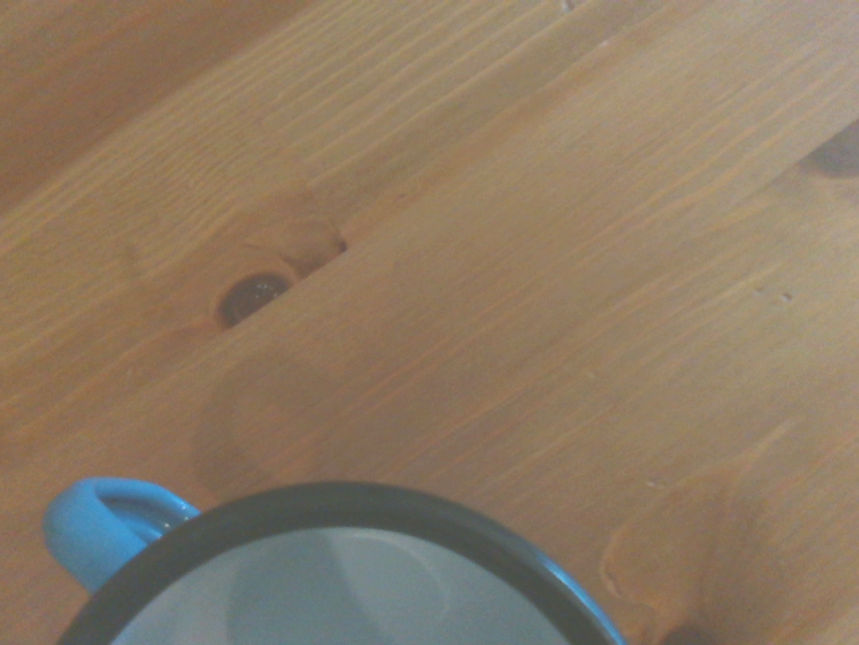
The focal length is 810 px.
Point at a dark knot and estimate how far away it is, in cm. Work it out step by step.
Location: (254, 294)
Endpoints: (221, 314), (277, 276)
Size in the image = √((277 − 221)² + (314 − 276)²) = 68 px
True size ≈ 1.6 cm
Depth = focal length × true size ÷ size in the image = 810 × 1.6 ÷ 68 = 19.1 cm
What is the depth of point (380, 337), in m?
0.199
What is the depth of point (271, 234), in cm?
20.2
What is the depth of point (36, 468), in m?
0.194
